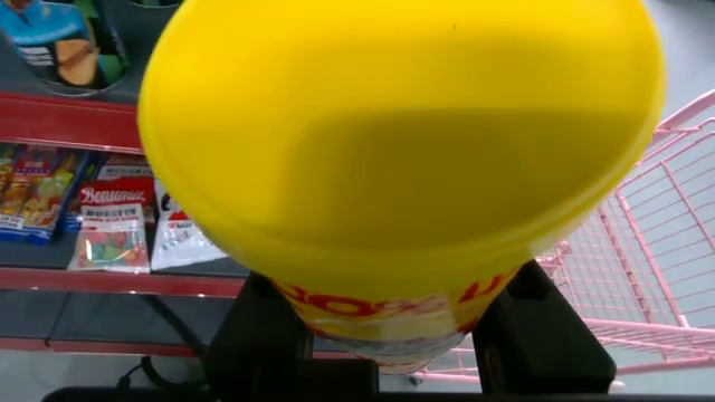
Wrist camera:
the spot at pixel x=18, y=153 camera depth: 66.9 cm
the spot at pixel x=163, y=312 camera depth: 95.9 cm
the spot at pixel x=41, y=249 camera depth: 61.5 cm
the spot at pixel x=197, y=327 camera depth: 96.0 cm
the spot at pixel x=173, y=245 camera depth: 63.3 cm
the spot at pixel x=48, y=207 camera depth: 63.1 cm
